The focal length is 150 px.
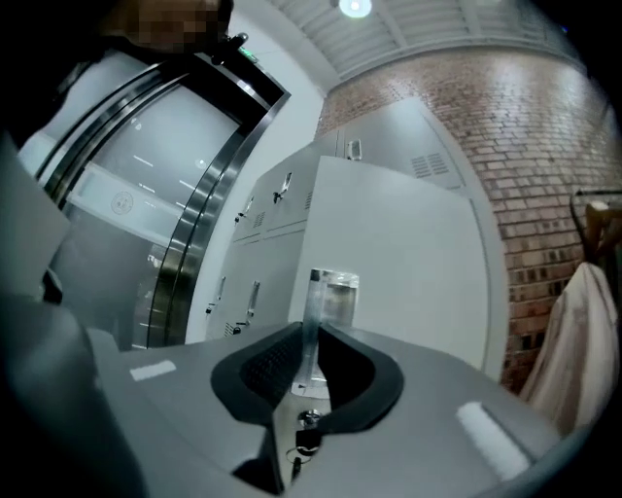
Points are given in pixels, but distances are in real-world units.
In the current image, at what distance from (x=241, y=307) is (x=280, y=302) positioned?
0.636 feet

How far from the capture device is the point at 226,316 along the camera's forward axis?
47.9cm

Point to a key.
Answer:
[302, 440]

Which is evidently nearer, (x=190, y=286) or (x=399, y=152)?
(x=399, y=152)

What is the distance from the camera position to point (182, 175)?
0.681 meters

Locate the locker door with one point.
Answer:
[407,253]

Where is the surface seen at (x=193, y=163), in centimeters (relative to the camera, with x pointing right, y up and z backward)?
(-78.4, 55.0, -73.7)

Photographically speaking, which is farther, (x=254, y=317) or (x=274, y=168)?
(x=274, y=168)

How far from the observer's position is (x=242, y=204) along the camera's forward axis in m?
0.793

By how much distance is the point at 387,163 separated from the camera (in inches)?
11.64

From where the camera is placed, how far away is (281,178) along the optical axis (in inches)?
24.22

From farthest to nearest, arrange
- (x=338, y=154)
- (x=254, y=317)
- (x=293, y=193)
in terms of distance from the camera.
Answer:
(x=293, y=193) → (x=338, y=154) → (x=254, y=317)

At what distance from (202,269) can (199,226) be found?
8.25 inches

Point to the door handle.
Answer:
[327, 293]

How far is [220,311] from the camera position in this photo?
0.528 m

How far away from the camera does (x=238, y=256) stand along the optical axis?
58.7cm

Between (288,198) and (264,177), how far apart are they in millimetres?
391

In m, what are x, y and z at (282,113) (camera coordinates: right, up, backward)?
(-0.305, 1.359, -1.170)

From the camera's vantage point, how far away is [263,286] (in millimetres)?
404

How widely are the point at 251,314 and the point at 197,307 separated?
1.306 feet

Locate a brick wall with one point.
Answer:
(543, 126)
